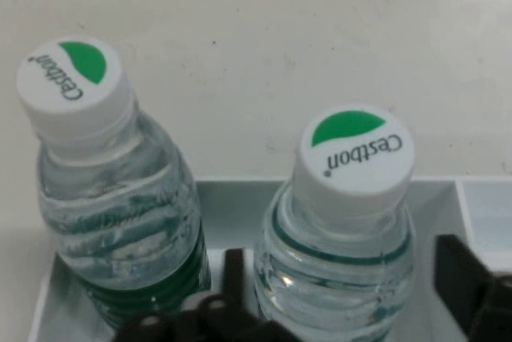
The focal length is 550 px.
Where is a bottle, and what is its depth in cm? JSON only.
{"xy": [119, 202], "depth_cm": 18.6}
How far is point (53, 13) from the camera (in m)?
0.465
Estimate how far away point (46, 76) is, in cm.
15.7
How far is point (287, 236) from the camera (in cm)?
17.3
